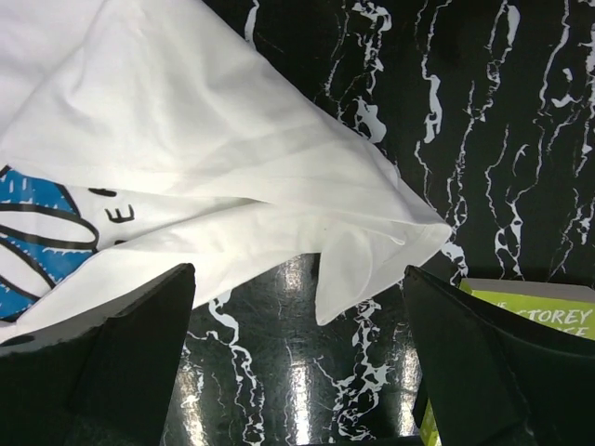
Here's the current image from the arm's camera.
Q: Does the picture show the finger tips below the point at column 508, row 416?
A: no
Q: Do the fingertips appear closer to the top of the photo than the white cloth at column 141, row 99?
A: no
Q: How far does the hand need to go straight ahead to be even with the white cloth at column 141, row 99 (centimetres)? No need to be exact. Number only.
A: 16
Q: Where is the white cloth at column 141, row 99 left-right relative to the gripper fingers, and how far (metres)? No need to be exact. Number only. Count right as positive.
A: -0.11
